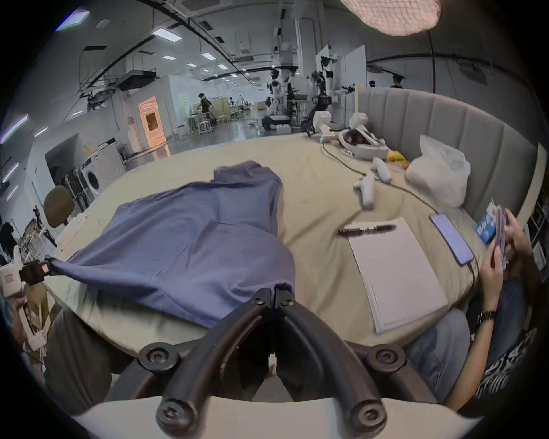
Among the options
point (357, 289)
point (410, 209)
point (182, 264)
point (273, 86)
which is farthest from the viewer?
point (273, 86)

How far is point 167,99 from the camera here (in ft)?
14.133

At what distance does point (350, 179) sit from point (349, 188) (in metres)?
0.061

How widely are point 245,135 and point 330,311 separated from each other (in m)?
4.181

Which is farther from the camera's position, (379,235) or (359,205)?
(359,205)

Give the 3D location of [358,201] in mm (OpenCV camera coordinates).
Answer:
(213, -45, 374)

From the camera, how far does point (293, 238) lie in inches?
11.84

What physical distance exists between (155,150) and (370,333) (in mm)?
6714

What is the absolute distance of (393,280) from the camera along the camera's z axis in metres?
0.207

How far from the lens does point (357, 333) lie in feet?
0.525

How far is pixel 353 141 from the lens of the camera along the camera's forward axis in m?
0.720

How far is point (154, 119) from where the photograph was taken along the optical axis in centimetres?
470.6

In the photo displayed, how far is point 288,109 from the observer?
345.4 centimetres

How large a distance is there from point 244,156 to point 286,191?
386 millimetres

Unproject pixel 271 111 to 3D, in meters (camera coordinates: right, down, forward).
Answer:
(-0.088, -2.667, 3.448)

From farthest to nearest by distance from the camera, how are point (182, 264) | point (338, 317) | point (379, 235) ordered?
point (379, 235) → point (182, 264) → point (338, 317)

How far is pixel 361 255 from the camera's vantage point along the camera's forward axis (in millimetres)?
255

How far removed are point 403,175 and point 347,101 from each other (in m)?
3.150

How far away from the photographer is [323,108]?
7.115 feet

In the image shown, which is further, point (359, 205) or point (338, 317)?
point (359, 205)

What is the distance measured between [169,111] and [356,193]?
755.7 cm

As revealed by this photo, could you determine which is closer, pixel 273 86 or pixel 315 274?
pixel 315 274

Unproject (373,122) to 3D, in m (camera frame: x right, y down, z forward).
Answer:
(0.589, -0.580, 0.734)
